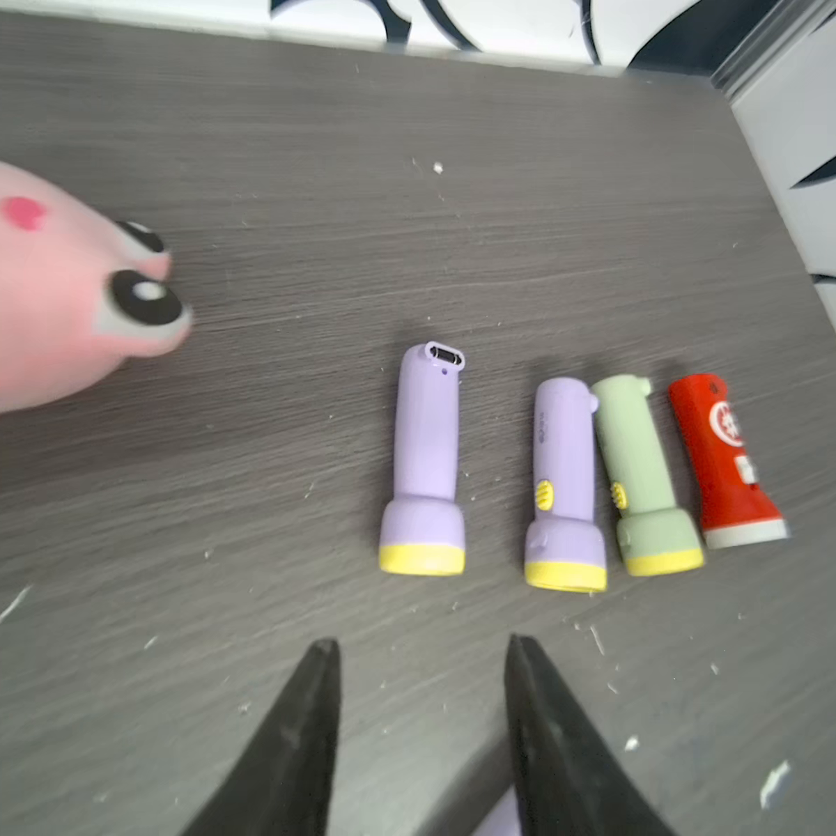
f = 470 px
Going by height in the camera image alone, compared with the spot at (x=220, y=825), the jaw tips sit higher.
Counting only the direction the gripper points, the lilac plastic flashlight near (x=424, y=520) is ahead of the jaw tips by 12 cm.
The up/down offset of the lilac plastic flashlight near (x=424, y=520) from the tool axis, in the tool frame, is 7 cm down.
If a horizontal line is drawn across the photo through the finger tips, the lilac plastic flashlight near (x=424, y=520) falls above it.
